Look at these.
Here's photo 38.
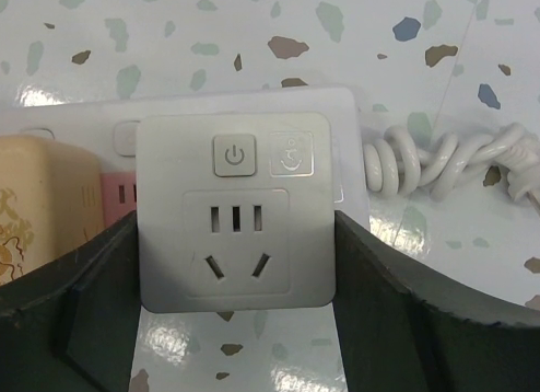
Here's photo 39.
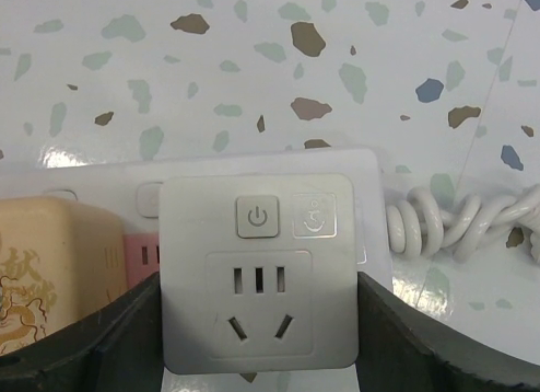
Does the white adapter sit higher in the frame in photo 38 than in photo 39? yes
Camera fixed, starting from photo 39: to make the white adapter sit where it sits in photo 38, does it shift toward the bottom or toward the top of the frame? toward the top
